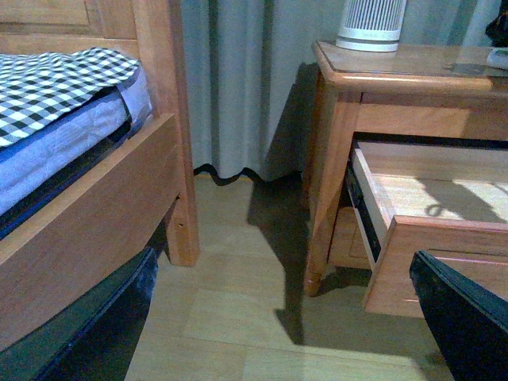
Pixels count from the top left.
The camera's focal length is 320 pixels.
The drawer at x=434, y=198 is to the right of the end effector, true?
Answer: yes
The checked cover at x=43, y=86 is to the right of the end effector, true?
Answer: no
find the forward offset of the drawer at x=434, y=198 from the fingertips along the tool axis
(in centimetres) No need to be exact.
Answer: 31 cm
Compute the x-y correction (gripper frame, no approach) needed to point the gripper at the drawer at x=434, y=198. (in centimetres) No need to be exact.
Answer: right 25 cm and down 16 cm
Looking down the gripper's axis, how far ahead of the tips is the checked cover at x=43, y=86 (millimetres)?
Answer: 291 mm
